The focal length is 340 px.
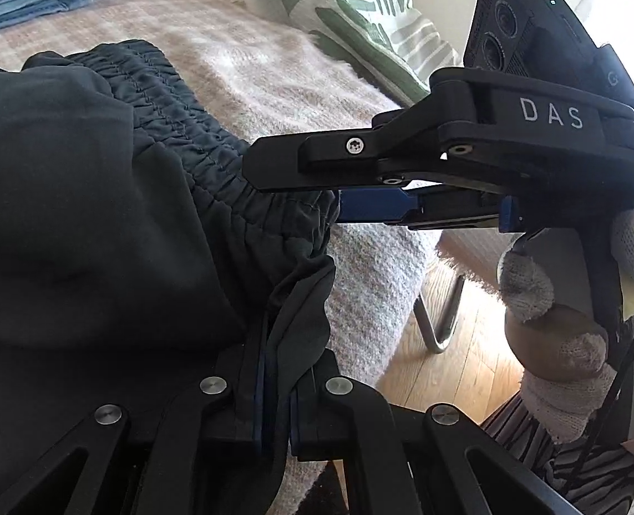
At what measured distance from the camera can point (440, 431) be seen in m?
0.067

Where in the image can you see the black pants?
[9, 223]

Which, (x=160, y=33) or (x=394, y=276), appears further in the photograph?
(x=160, y=33)

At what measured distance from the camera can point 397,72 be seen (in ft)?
1.101

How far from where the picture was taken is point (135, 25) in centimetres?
22.6

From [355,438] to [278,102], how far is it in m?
0.238

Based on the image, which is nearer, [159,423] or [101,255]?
[159,423]

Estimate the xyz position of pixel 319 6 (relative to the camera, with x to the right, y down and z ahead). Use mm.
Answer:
(10, -286, 318)

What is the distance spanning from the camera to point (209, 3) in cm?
32.1

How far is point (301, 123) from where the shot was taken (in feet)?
0.772

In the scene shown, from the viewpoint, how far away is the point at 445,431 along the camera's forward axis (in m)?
0.067

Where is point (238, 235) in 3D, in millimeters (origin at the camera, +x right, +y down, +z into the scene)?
(-27, -8, 117)

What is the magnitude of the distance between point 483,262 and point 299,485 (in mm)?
346

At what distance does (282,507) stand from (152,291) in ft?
0.305

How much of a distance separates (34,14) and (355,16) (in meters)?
0.346

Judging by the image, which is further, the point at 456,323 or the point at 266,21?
the point at 456,323

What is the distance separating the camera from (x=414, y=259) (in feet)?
0.686

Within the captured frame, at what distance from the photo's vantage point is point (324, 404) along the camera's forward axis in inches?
3.10
